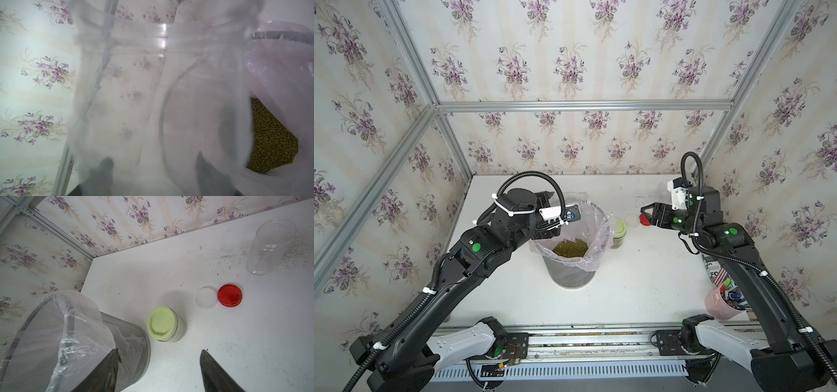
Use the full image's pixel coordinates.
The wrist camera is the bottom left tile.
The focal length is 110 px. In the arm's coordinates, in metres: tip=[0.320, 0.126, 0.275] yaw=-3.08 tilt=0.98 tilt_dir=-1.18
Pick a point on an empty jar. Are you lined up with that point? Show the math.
Empty jar: at (270, 246)
Going straight down, the gripper lands at: (200, 351)
Error right in the image ~ 0.183 m
Error up in the image ~ 0.189 m
Image right, in the arm's axes = (cos(yaw), sin(yaw)) = (cos(-3.08), sin(-3.08)) = (-0.998, -0.062)
Image up, in the arm's axes = (-sin(yaw), cos(yaw)) = (0.062, -0.998)
Move = error right * image right + error up * image up = 0.183 * (-0.998, -0.062) + 0.189 * (0.062, -0.998) = (-0.171, -0.200) m
Goal = tip + move = (0.320, 0.126) + (-0.171, -0.200) = (0.149, -0.074) m
Length of the move = sqrt((-0.171)**2 + (-0.200)**2) = 0.263 m
Lined up (within 0.02 m)? 0.263 >= 0.02, so no
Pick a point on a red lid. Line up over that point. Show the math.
Red lid: at (230, 295)
Going straight down, the gripper lands at: (200, 351)
Error right in the image ~ 0.106 m
Error up in the image ~ 0.140 m
Image right, in the arm's axes = (cos(yaw), sin(yaw)) = (cos(-3.08), sin(-3.08)) = (-0.998, -0.062)
Image up, in the arm's axes = (-sin(yaw), cos(yaw)) = (0.062, -0.998)
Move = error right * image right + error up * image up = 0.106 * (-0.998, -0.062) + 0.140 * (0.062, -0.998) = (-0.097, -0.146) m
Goal = tip + move = (0.320, 0.126) + (-0.097, -0.146) = (0.223, -0.020) m
Length of the move = sqrt((-0.097)**2 + (-0.146)**2) = 0.175 m
Lined up already (within 0.02 m)? 0.175 >= 0.02, so no
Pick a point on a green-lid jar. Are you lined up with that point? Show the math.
Green-lid jar: at (165, 323)
Going straight down, the gripper lands at: (200, 351)
Error right in the image ~ -0.060 m
Error up in the image ~ 0.060 m
Image right, in the arm's axes = (cos(yaw), sin(yaw)) = (cos(-3.08), sin(-3.08)) = (-0.998, -0.062)
Image up, in the arm's axes = (-sin(yaw), cos(yaw)) = (0.062, -0.998)
Move = error right * image right + error up * image up = -0.060 * (-0.998, -0.062) + 0.060 * (0.062, -0.998) = (0.064, -0.056) m
Goal = tip + move = (0.320, 0.126) + (0.064, -0.056) = (0.384, 0.070) m
Length of the move = sqrt(0.064**2 + (-0.056)**2) = 0.085 m
Lined up (within 0.02 m)? 0.085 >= 0.02, so no
